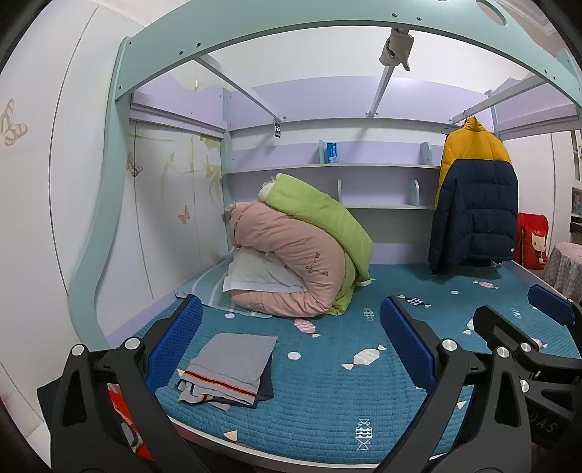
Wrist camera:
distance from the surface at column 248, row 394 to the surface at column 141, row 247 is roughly 70 centimeters
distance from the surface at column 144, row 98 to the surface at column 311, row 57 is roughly 108 centimeters
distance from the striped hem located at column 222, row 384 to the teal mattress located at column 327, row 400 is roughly 28 centimeters
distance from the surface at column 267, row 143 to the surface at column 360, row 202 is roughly 70 centimeters
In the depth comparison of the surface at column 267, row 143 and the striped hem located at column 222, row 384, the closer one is the striped hem located at column 222, row 384.
